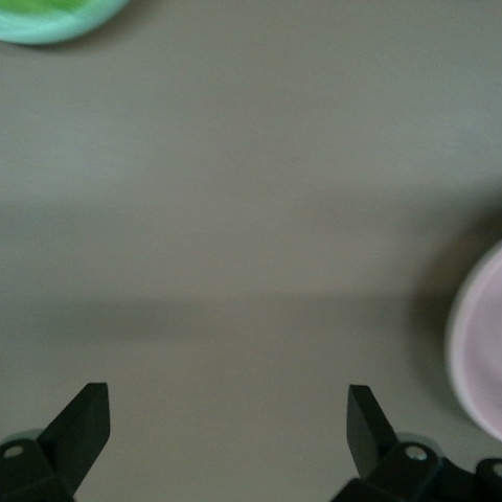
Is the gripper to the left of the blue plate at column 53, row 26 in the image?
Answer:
no
